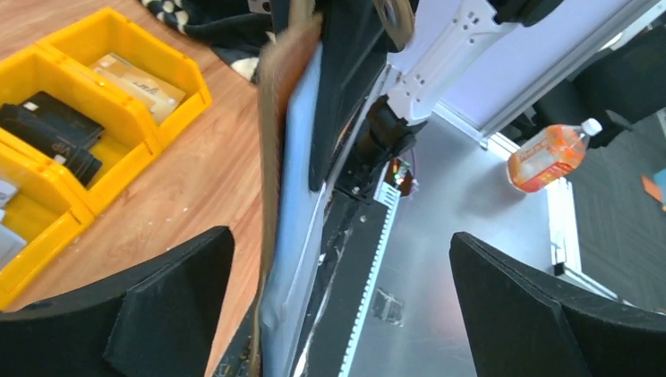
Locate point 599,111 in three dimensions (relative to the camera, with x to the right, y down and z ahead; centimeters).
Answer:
(157.9, -45.6, 224.5)

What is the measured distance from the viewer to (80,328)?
0.217 ft

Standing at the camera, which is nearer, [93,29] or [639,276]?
[93,29]

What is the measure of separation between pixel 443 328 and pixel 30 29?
749 millimetres

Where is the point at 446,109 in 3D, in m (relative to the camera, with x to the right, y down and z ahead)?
(0.267, -0.186, 0.906)

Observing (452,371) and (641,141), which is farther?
(641,141)

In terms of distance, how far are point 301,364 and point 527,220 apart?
2.005 feet

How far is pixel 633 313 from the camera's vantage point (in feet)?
0.232

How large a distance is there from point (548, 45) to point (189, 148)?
0.700 meters

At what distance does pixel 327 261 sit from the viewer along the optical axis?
1.865 feet

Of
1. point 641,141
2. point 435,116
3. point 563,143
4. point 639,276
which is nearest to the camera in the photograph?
point 563,143

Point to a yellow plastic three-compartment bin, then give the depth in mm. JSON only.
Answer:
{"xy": [86, 201], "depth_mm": 420}

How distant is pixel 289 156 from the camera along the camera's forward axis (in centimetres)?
11.2

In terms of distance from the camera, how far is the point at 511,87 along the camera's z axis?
839 mm

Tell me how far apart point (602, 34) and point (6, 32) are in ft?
3.166

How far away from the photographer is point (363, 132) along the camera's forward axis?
2.328ft

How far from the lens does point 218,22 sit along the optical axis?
64.1 centimetres

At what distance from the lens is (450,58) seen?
1.626ft
